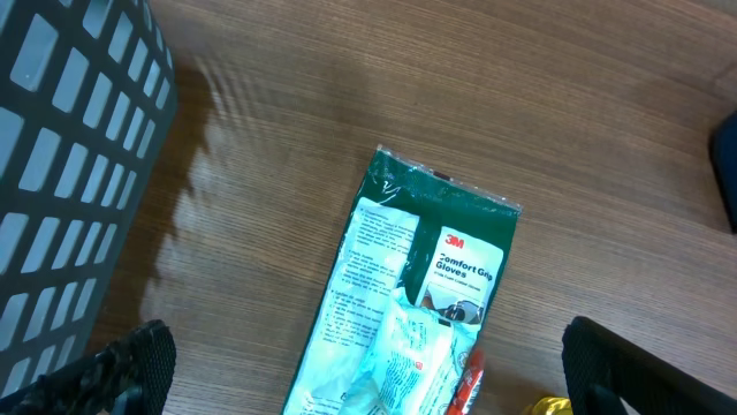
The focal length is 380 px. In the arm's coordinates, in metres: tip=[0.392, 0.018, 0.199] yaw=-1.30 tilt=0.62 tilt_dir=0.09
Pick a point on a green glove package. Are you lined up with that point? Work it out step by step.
Green glove package: at (426, 243)
Going straight down, the gripper lands at: (336, 289)
Offset right in the image ≈ 0.071 m
Offset up in the image ≈ 0.035 m
Image right, in the arm's axes = (cos(yaw), sin(yaw)) = (cos(-1.30), sin(-1.30)) = (0.267, -0.964)
Image up, in the arm's axes = (-sin(yaw), cos(yaw)) = (0.964, 0.267)
Move = offset right × image right + offset up × image up = 0.071 × (0.267, -0.964) + 0.035 × (0.964, 0.267) = (0.053, -0.059) m
New position = tip + move = (0.392, 0.018) + (0.053, -0.059) = (0.445, -0.041) m
Length of the move = √(0.053² + (-0.059)²) = 0.079 m
Lined up (within 0.02 m)? 0.079 ≥ 0.02, so no
